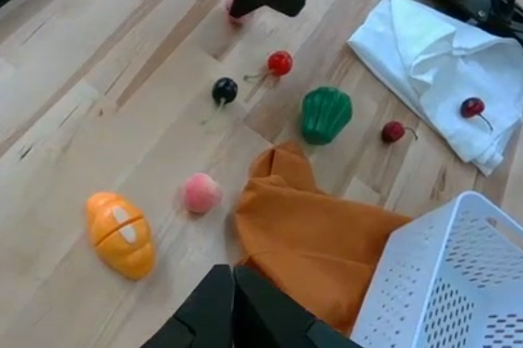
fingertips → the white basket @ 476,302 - 41.1cm
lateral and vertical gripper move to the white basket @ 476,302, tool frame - 26.6cm right / 16.9cm down
